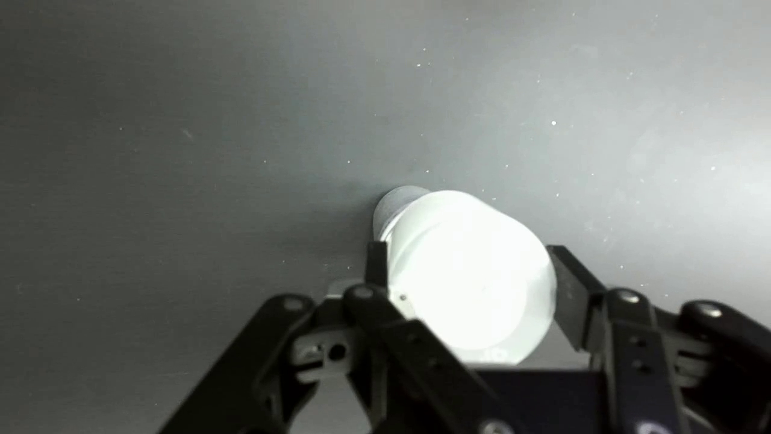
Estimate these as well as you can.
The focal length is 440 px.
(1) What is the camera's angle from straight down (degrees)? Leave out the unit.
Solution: 8
